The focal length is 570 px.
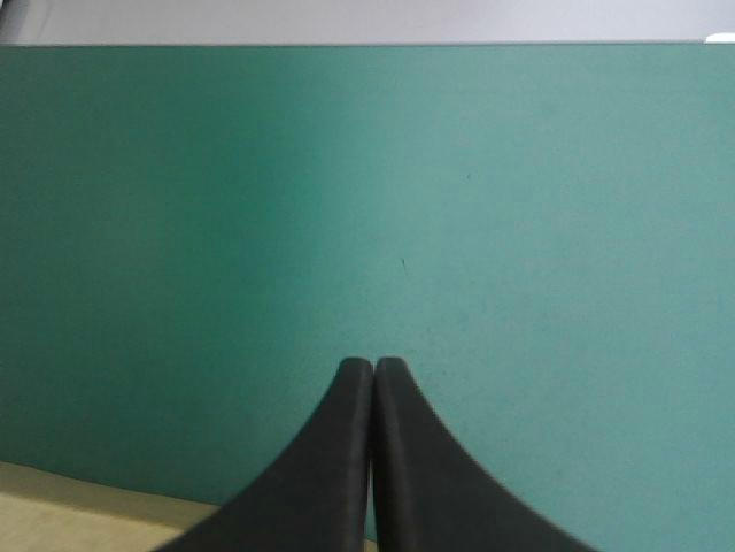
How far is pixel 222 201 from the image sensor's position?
476 mm

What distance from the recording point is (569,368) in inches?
15.00

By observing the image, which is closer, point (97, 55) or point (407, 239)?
point (407, 239)

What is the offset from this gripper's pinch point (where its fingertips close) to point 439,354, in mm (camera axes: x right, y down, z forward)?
(50, 41, 274)

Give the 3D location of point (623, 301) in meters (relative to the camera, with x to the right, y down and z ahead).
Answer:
(0.178, 0.037, 0.397)

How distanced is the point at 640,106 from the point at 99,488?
49.1cm

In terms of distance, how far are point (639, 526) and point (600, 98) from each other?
323mm

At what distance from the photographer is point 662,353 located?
37.8cm

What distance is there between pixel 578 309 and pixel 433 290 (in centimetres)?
10.1

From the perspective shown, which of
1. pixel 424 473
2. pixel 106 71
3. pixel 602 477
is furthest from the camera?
pixel 106 71

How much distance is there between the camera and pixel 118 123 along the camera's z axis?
1.731ft

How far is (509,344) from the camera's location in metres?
0.39

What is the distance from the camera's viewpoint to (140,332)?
1.409ft

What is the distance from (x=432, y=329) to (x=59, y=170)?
360mm

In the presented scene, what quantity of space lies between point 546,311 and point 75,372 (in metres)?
0.34

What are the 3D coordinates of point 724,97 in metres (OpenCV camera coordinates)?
(0.288, -0.123, 0.461)

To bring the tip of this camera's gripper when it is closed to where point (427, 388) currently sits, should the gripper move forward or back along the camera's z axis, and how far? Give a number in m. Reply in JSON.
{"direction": "forward", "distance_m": 0.264}

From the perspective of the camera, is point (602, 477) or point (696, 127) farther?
point (696, 127)

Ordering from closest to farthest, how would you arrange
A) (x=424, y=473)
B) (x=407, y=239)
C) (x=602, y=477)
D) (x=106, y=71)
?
(x=424, y=473) → (x=602, y=477) → (x=407, y=239) → (x=106, y=71)

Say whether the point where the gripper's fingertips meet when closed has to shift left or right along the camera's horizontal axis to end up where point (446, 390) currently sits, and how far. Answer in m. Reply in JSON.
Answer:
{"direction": "right", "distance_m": 0.053}

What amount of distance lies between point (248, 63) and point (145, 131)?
0.378 feet

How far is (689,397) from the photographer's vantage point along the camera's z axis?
364mm

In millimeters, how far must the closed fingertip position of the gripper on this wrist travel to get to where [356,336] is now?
289

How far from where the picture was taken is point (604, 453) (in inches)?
13.99

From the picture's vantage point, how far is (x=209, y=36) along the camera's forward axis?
56.5 centimetres

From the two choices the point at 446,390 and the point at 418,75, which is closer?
the point at 446,390

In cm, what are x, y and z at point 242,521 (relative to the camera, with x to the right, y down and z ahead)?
(-1.4, 3.0, 6.4)
